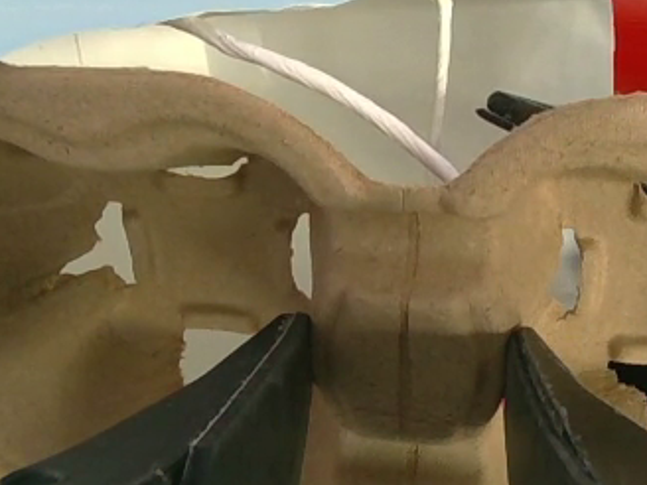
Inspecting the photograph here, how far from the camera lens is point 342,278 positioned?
0.139 metres

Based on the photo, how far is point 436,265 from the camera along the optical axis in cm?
13.4

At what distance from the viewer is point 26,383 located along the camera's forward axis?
0.175 meters

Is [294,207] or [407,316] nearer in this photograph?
[407,316]

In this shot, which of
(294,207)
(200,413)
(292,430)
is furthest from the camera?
(294,207)

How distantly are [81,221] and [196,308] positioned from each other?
32mm

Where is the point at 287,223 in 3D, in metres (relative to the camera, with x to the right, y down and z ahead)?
(-0.008, -0.004, 0.176)

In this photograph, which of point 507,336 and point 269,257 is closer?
point 507,336

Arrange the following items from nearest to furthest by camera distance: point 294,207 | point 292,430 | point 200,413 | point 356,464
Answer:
point 200,413
point 292,430
point 356,464
point 294,207

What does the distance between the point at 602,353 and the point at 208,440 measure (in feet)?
0.352

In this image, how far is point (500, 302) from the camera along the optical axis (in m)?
0.136

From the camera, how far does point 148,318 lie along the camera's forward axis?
0.621 ft

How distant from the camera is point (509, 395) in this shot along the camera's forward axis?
11.6 centimetres

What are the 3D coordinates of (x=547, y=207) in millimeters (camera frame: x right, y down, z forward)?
(41, -6, 140)

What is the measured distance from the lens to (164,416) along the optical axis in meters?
0.098

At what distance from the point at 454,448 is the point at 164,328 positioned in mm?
77

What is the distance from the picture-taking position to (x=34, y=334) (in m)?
0.175

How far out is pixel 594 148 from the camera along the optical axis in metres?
0.117

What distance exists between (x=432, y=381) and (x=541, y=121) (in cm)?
5.1

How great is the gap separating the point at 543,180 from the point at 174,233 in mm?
91

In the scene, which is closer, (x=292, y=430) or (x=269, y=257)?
(x=292, y=430)

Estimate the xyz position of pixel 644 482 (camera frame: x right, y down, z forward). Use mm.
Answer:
(31, 23, 71)

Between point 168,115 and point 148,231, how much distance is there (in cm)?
5.5
